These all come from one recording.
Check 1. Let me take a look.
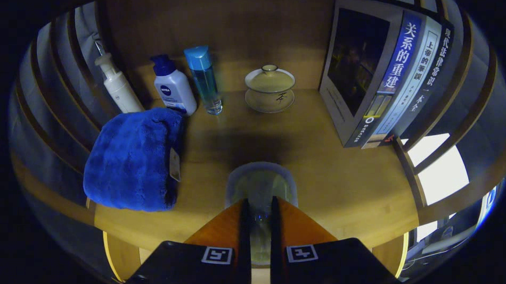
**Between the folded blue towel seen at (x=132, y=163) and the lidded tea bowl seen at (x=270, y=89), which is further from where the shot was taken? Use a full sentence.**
Of the lidded tea bowl seen at (x=270, y=89) and the folded blue towel seen at (x=132, y=163), the one farther from the camera is the lidded tea bowl.

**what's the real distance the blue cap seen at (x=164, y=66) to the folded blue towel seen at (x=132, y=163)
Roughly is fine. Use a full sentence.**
Measured point to point, the blue cap seen at (x=164, y=66) and the folded blue towel seen at (x=132, y=163) are 17 centimeters apart.

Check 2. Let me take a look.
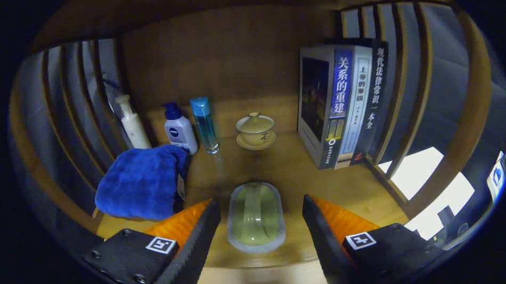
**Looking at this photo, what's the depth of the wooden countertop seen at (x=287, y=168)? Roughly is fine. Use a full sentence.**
The depth of the wooden countertop seen at (x=287, y=168) is 34 centimeters.

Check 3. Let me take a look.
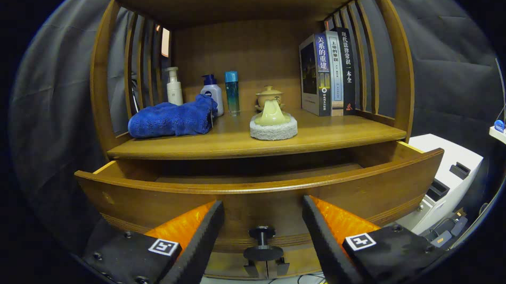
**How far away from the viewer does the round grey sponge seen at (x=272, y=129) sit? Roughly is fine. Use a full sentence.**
From the lens, the round grey sponge seen at (x=272, y=129) is about 25 centimeters away.

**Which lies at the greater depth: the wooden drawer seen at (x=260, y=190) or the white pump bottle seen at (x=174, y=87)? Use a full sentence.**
Of the wooden drawer seen at (x=260, y=190) and the white pump bottle seen at (x=174, y=87), the more remote from the camera is the white pump bottle.

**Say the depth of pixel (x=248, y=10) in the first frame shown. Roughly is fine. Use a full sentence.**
In camera coordinates, pixel (x=248, y=10) in the first frame shown has a depth of 20 centimeters.

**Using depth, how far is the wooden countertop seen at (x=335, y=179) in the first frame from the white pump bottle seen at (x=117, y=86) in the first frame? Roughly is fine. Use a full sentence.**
The wooden countertop seen at (x=335, y=179) in the first frame and the white pump bottle seen at (x=117, y=86) in the first frame are 41 centimeters apart.

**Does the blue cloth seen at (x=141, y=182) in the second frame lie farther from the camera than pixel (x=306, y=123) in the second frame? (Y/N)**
N

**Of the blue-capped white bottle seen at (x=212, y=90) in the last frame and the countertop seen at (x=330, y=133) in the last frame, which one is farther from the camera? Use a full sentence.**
Of the pair the countertop seen at (x=330, y=133) in the last frame and the blue-capped white bottle seen at (x=212, y=90) in the last frame, the one farther out is the blue-capped white bottle.

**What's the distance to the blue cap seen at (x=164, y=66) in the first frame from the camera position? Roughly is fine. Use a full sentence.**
The blue cap seen at (x=164, y=66) in the first frame sits 23 centimeters from the camera.

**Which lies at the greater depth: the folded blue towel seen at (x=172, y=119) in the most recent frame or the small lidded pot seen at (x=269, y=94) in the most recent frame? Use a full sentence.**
Out of the folded blue towel seen at (x=172, y=119) in the most recent frame and the small lidded pot seen at (x=269, y=94) in the most recent frame, the one further from the camera is the small lidded pot.

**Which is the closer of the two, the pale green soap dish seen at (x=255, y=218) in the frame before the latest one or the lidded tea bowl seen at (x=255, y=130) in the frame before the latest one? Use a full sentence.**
Weighing the pale green soap dish seen at (x=255, y=218) in the frame before the latest one against the lidded tea bowl seen at (x=255, y=130) in the frame before the latest one for camera distance, the nearer is the pale green soap dish.

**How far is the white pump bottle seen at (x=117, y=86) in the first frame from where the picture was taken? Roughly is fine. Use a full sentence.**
The z-distance from the camera to the white pump bottle seen at (x=117, y=86) in the first frame is 23 centimeters.

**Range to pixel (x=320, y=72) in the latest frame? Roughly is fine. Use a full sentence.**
From the lens, pixel (x=320, y=72) in the latest frame is about 37 centimeters away.

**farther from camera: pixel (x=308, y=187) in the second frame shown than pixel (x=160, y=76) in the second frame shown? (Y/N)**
N

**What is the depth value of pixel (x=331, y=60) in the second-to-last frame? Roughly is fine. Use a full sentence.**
Pixel (x=331, y=60) in the second-to-last frame sits 21 centimeters from the camera.

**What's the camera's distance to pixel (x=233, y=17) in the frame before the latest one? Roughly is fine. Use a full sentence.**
The camera depth at pixel (x=233, y=17) in the frame before the latest one is 28 centimeters.

